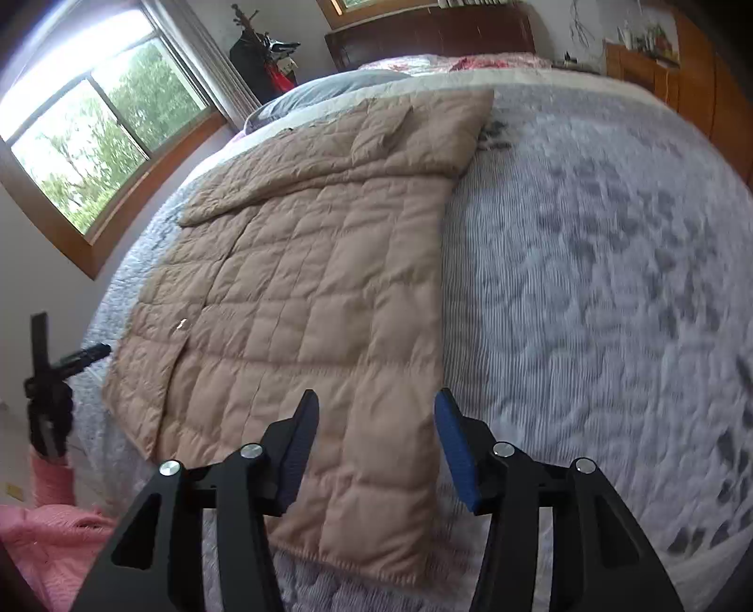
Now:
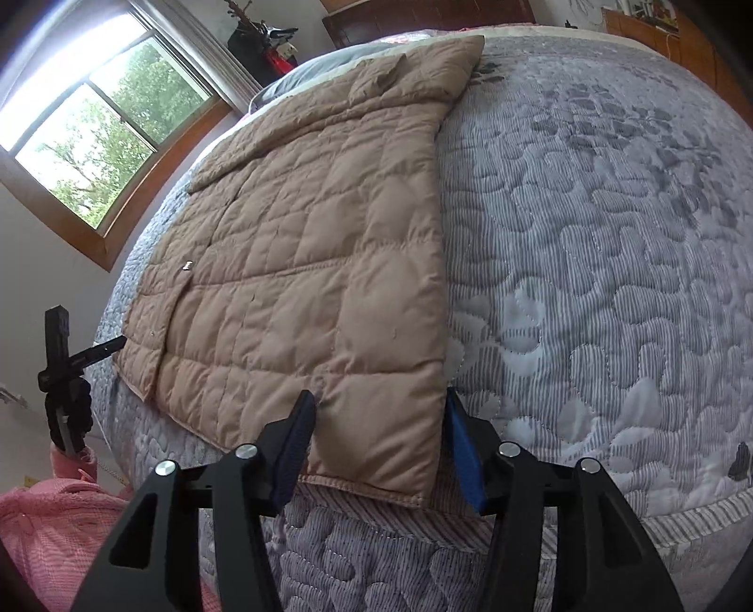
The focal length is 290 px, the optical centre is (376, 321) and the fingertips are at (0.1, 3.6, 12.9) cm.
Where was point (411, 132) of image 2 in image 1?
[417, 224]
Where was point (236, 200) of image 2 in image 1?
[232, 258]
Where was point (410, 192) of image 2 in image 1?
[415, 309]
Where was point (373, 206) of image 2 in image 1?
[378, 317]
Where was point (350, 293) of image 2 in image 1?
[356, 414]
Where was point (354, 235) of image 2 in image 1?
[358, 347]
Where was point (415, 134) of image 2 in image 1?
[422, 227]
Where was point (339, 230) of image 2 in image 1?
[344, 338]
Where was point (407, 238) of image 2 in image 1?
[410, 362]
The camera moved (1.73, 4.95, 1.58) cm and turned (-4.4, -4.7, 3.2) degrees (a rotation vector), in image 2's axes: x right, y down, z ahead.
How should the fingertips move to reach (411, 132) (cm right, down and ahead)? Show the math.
Same point in image 1: (417, 224)
Lens distortion: too large to triangulate
Estimated depth ≈ 18.4 cm
Right of the camera ≈ 2.6 cm
Down from the camera ≈ -14.2 cm
Offset = (right, down, depth) − fingertips = (2.6, -14.2, 18.4) − (0.1, 3.6, 12.9) = (2.5, -17.8, 5.5) cm
If I closed now, would that point be between the fingertips? no
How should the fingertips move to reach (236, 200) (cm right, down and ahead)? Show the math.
Same point in image 1: (232, 258)
Lens distortion: too large to triangulate
Estimated depth ≈ 26.8 cm
Right of the camera ≈ -15.2 cm
Down from the camera ≈ -13.1 cm
Offset = (right, down, depth) − fingertips = (-15.2, -13.1, 26.8) − (0.1, 3.6, 12.9) = (-15.3, -16.7, 13.9) cm
If I closed now, would that point be between the fingertips? no
